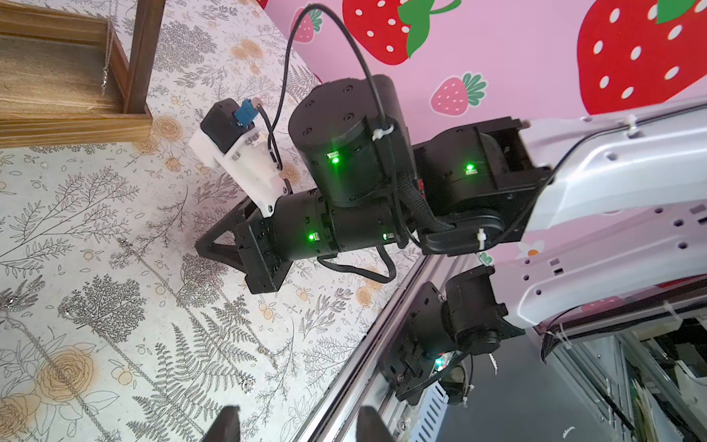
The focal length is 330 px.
The spot at (313, 335): more than 7 in from the lens or not? Reply YES or NO.
=> YES.
What's the camera depth reading for the spot at (24, 217)?
=> That's 9.9 in.
From where this photo was taken, how far away is the spot at (112, 238)?
=> Depth: 11.4 in.
Nearer to camera: the spot at (385, 70), or the spot at (46, 220)?
=> The spot at (46, 220) is closer.
Need the farther of the spot at (116, 274) and the spot at (537, 188) from the camera.
=> The spot at (116, 274) is the more distant one.
